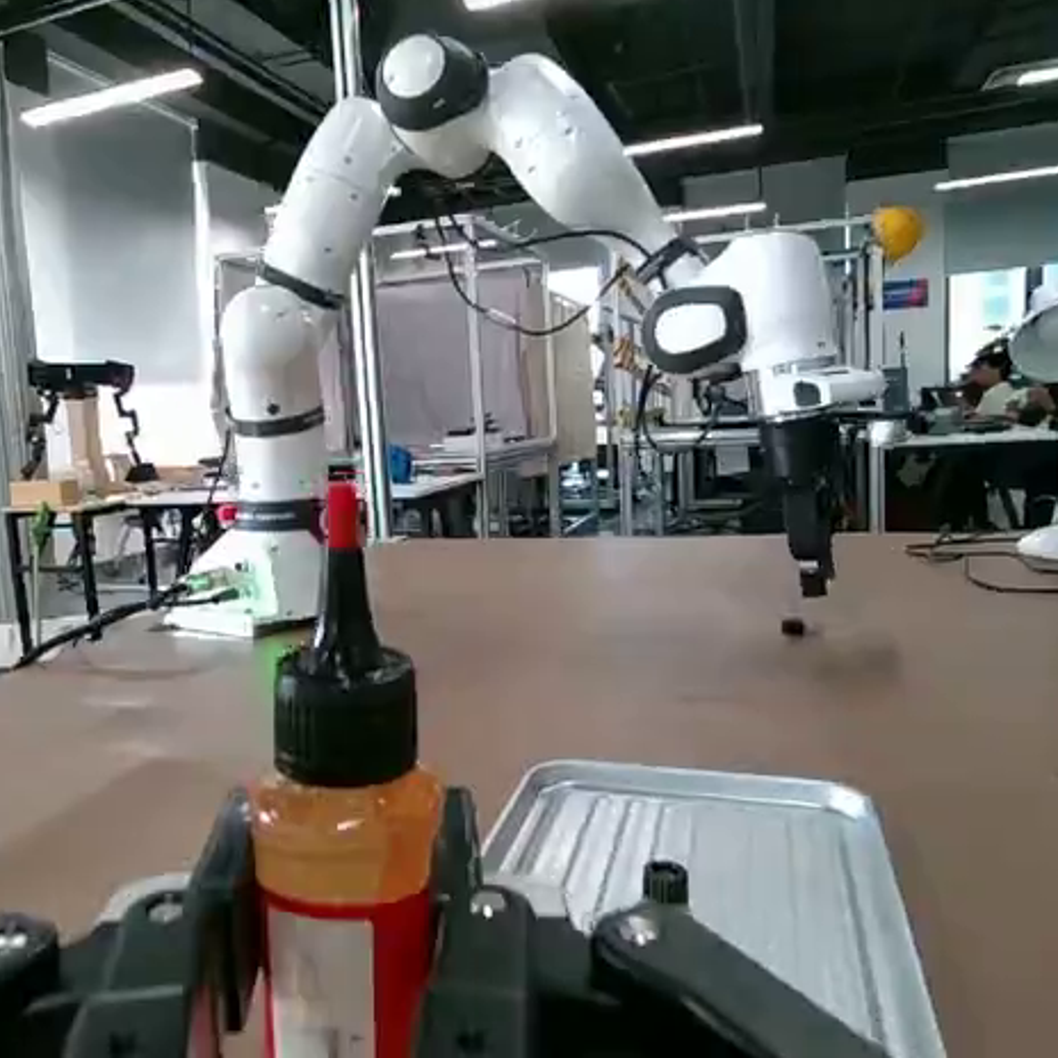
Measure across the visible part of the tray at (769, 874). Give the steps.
Physical size: about 22.8 cm
Edges: (522, 780), (913, 939)
Size in the image = sqrt((913 - 522)^2 + (939 - 780)^2) = 422 px
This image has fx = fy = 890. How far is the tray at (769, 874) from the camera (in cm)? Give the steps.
Depth = focal length * physical size / size in the image = 890 * 22.8 / 422 = 48.1 cm
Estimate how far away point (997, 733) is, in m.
0.61
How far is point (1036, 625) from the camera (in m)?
0.85
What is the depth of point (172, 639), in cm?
103.1
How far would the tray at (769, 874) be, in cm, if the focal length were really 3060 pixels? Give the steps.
Depth = focal length * physical size / size in the image = 3060 * 22.8 / 422 = 165.3 cm
